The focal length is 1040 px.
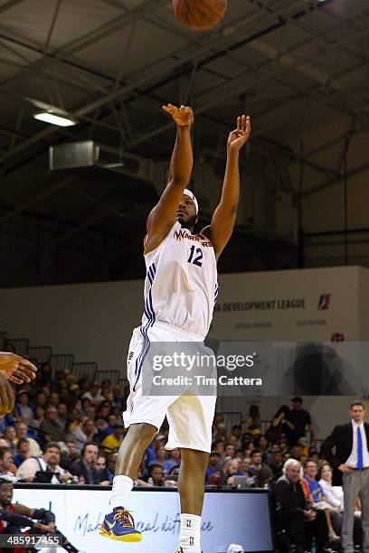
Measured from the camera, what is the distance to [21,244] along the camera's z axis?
30281mm

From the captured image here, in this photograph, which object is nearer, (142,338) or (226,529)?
(142,338)

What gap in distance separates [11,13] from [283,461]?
9.61 m

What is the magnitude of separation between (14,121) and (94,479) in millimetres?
12467

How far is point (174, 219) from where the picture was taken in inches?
234

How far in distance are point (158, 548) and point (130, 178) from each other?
12.8 meters

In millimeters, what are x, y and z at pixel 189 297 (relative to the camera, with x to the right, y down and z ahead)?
(28, 121, 5918)

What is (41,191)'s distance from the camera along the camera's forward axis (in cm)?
2775

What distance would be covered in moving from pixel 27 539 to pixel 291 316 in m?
14.5

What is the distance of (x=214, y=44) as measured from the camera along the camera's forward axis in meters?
20.7

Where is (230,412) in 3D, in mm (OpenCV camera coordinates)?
(1056, 3147, 24000)

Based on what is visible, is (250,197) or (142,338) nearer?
(142,338)

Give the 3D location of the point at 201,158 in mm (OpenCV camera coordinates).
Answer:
(421, -2971, 26125)

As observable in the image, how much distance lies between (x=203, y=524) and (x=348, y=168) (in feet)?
58.9

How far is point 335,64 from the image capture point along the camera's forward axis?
23.9 meters

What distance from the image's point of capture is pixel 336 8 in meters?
21.7

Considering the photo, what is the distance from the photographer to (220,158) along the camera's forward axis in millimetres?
26875

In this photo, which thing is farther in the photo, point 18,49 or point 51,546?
point 18,49

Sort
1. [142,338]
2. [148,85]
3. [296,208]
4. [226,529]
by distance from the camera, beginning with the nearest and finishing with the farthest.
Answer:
[142,338] → [226,529] → [148,85] → [296,208]

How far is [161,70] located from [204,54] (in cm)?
126

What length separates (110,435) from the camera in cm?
1880

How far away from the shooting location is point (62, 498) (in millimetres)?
11500

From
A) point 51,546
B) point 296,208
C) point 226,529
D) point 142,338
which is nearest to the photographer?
point 142,338
